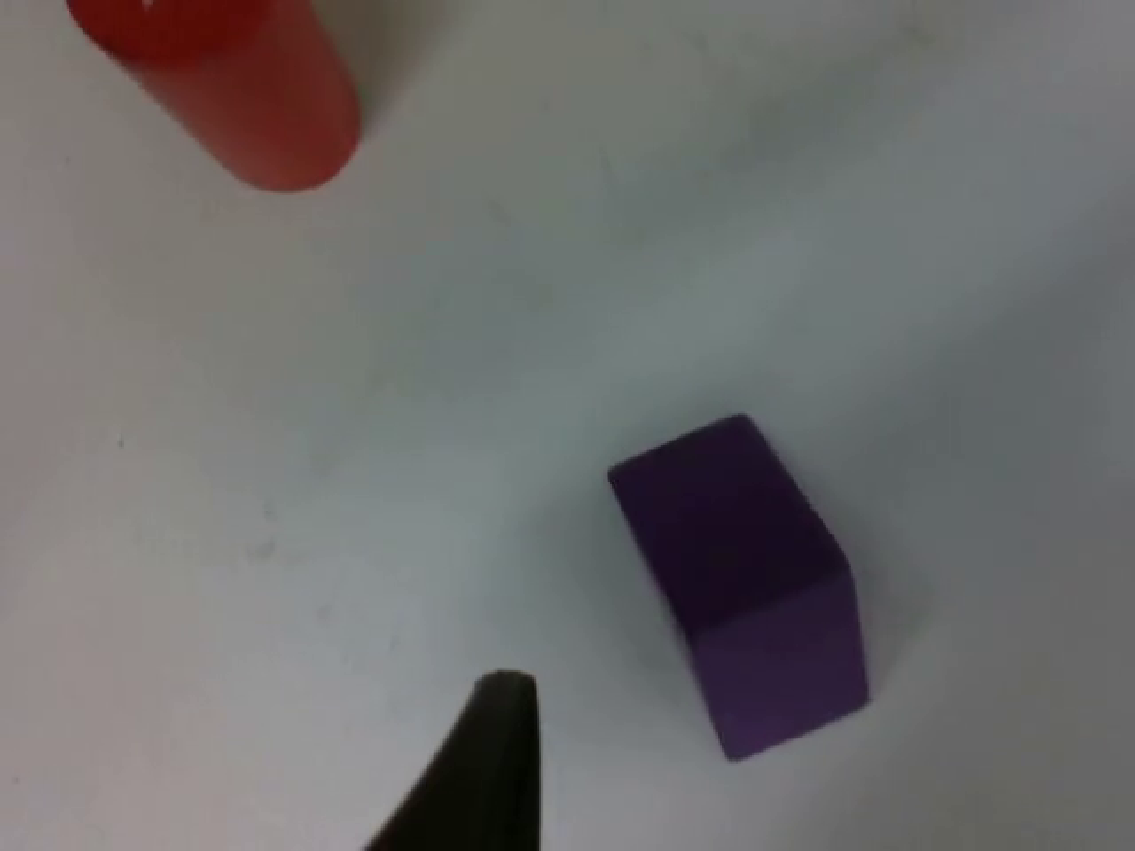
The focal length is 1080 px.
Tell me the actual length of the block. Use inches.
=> ~2.3 inches
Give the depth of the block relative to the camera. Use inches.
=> ~6.9 inches
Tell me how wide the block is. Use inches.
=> ~1.2 inches
